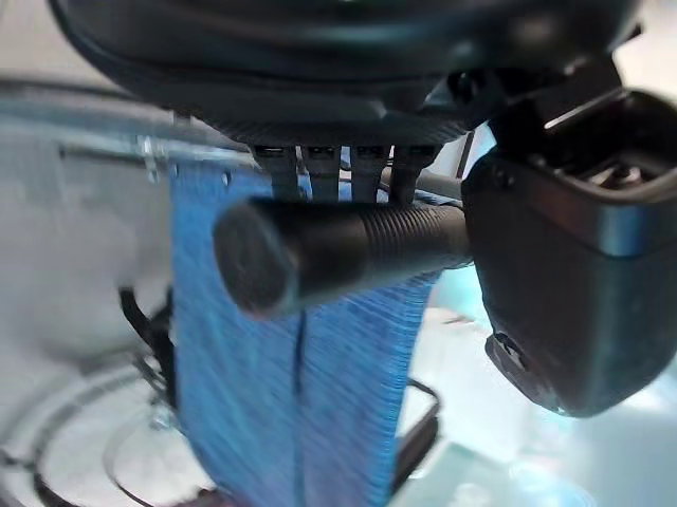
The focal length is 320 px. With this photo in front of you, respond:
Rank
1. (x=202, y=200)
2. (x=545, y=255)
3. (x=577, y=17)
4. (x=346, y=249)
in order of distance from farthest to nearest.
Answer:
(x=202, y=200) > (x=346, y=249) > (x=545, y=255) > (x=577, y=17)

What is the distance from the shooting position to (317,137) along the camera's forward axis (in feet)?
0.243

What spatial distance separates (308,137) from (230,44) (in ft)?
0.098

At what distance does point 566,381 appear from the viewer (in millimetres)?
68

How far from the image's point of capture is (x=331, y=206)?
0.090 m

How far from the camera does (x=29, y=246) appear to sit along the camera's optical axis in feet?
1.835

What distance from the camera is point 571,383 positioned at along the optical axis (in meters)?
0.067

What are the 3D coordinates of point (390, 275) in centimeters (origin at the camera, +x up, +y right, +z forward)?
(-0.3, 1.0, 9.3)

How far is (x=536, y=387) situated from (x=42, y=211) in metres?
0.785

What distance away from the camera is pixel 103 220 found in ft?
2.097

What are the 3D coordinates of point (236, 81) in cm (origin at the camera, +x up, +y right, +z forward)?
(3.0, -1.9, 5.2)

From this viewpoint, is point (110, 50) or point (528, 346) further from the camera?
point (528, 346)

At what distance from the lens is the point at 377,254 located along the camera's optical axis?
0.299 ft

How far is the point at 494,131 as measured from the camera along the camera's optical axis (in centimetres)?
6.3

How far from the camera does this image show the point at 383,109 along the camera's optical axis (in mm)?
58

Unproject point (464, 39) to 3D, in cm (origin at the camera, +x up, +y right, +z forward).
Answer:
(3.0, 1.5, 4.3)

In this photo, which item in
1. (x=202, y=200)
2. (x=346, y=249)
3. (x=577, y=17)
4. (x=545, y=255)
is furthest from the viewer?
(x=202, y=200)

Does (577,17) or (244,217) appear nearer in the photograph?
(577,17)

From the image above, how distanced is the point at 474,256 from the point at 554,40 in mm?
48

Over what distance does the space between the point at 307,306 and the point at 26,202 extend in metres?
0.734

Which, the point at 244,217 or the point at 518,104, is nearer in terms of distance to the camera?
the point at 518,104

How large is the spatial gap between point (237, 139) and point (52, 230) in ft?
2.400

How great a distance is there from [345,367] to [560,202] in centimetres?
19.1
